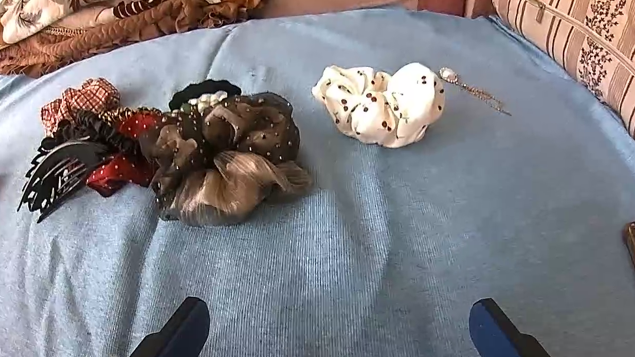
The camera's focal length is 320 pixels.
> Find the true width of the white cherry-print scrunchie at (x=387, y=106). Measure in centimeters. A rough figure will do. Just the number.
8
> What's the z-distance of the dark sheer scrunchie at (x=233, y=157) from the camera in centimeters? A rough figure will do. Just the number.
16
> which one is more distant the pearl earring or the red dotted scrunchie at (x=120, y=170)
pearl earring
